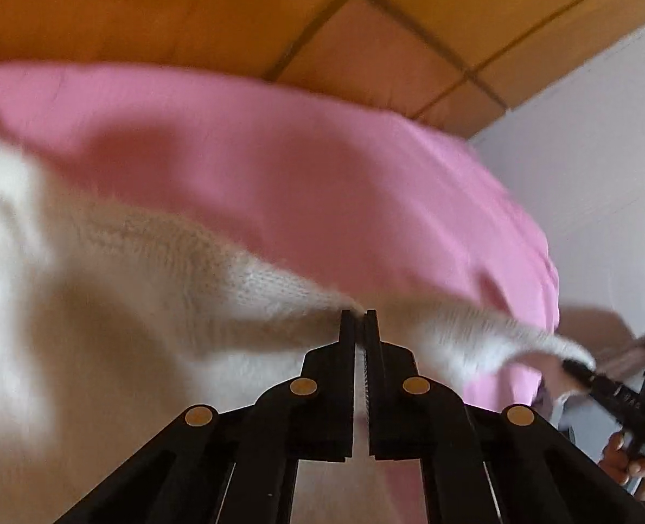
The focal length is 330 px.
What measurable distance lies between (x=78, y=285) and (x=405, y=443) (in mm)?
163

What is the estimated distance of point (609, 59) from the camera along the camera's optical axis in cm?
50.1

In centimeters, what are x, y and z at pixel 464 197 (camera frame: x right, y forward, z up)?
(25.3, 55.3, 11.5)

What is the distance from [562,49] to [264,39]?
2.084ft

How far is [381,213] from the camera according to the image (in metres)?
0.365

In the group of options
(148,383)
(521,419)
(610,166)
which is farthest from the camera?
(610,166)

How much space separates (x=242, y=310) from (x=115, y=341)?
73 millimetres

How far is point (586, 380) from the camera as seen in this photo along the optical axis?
9.31 inches

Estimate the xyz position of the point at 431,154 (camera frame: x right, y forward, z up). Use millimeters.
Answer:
(197, 565, 196)

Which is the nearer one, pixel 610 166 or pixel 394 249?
pixel 394 249

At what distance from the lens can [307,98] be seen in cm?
37.9

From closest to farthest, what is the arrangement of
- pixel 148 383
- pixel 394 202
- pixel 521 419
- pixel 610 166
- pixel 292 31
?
1. pixel 521 419
2. pixel 148 383
3. pixel 292 31
4. pixel 394 202
5. pixel 610 166

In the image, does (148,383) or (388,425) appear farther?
(148,383)

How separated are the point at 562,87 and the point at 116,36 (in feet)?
3.150

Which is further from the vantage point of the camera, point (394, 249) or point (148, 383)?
point (394, 249)

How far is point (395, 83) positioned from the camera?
46.5cm

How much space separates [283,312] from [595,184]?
93.5cm

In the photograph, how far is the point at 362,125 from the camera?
43.9cm

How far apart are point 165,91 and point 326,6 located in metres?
0.185

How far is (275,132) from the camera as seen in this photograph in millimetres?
313

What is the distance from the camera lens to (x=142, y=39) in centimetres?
22.2

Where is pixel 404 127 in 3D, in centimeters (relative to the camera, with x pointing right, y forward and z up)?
(14.1, 54.3, 23.6)

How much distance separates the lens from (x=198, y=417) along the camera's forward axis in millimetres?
72
